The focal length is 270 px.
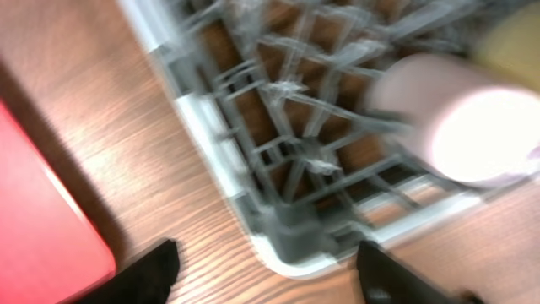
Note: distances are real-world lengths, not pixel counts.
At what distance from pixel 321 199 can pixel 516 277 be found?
0.24 meters

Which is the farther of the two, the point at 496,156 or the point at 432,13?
the point at 432,13

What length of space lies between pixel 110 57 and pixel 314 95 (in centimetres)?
19.1

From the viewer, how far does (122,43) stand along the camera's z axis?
9.79 inches

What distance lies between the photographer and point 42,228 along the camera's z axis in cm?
28.0

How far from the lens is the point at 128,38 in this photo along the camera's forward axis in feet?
0.81

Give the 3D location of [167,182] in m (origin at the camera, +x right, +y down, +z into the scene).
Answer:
(-0.100, 0.031, 0.273)

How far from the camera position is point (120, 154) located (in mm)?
268

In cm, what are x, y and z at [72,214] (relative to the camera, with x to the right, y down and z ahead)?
(-20.0, 6.5, 27.7)

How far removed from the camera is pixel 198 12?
235 millimetres

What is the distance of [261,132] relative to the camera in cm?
25.9

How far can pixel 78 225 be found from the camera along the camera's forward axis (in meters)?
0.28

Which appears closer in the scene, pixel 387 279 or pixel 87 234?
pixel 387 279

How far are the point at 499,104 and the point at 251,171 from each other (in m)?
0.19

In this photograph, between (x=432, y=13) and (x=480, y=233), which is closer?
(x=432, y=13)

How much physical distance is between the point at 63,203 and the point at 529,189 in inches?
18.63

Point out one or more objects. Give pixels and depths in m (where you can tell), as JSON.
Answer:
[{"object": "white cup", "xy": [464, 119], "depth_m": 0.141}, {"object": "yellow cup", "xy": [515, 42]}]

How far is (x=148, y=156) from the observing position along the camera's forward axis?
0.880 ft
